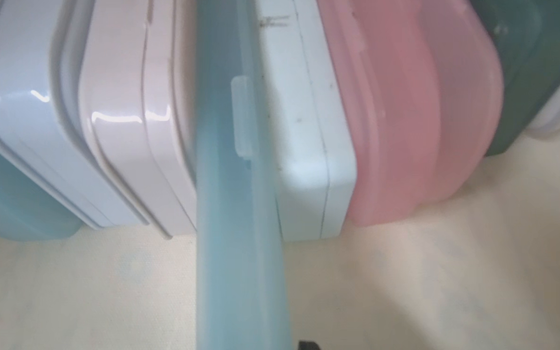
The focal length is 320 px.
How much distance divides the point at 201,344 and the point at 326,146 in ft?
0.20

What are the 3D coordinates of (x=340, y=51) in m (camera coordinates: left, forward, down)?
(-0.020, 0.108, -0.039)

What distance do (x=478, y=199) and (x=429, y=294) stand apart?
0.163 feet

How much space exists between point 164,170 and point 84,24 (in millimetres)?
53

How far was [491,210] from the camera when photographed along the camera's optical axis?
15.4 cm

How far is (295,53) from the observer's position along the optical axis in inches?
4.41

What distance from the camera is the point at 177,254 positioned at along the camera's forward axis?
15.3cm

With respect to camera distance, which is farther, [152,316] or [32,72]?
[152,316]

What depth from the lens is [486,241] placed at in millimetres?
148

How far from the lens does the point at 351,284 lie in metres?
0.14

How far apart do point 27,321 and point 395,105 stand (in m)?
0.18

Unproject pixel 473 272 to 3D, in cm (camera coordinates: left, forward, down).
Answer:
(-8.3, 14.3, 4.0)

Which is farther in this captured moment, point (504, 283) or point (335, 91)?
point (504, 283)

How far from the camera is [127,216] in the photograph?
144 mm

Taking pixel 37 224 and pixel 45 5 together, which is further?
pixel 37 224

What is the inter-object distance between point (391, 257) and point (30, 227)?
16.3 cm

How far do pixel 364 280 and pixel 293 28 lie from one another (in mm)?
104

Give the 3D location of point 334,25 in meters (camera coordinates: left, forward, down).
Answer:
(-0.019, 0.112, -0.049)

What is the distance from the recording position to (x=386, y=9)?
0.352 feet

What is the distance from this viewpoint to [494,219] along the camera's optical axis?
15.2 cm

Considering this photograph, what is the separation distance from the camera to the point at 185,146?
0.323 feet
